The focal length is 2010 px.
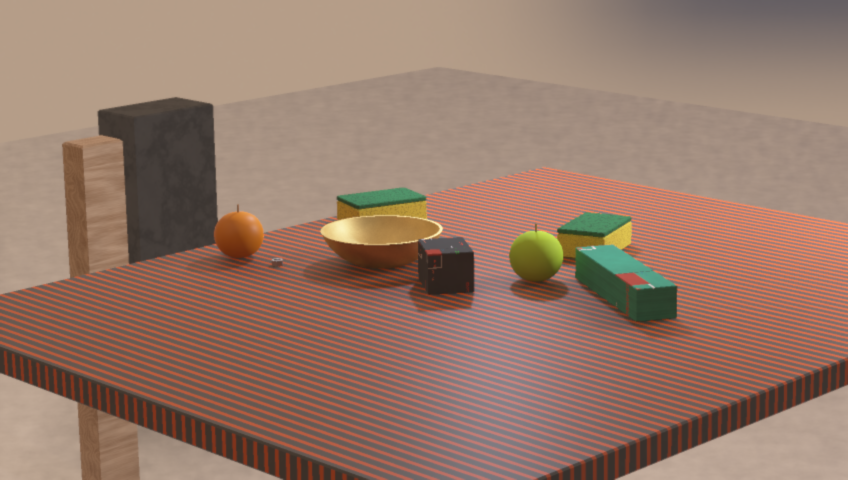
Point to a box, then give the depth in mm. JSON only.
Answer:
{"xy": [446, 265], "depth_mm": 2256}

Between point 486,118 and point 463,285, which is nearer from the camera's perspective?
point 463,285

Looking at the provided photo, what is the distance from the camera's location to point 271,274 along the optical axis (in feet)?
7.733

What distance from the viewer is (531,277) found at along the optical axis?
7.519ft

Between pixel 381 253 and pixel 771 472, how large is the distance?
1815mm

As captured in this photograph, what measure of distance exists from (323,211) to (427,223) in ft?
12.237

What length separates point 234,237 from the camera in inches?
94.63

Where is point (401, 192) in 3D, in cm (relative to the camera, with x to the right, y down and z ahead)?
(-2.9, -6.2, 262.3)

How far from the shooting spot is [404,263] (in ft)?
7.770

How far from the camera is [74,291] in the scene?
2.296m

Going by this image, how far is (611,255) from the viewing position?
227.5cm

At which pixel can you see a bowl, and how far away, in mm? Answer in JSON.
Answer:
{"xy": [379, 232], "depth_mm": 2459}

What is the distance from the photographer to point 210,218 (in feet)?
16.873

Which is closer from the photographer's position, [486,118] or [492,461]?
[492,461]

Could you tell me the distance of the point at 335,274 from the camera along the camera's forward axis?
2.353 metres

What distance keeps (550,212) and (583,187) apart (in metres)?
0.157

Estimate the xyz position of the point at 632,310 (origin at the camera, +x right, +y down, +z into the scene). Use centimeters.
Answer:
(22.4, 7.6, 215.3)

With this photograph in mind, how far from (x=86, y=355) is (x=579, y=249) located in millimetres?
589

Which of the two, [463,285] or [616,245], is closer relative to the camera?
[463,285]
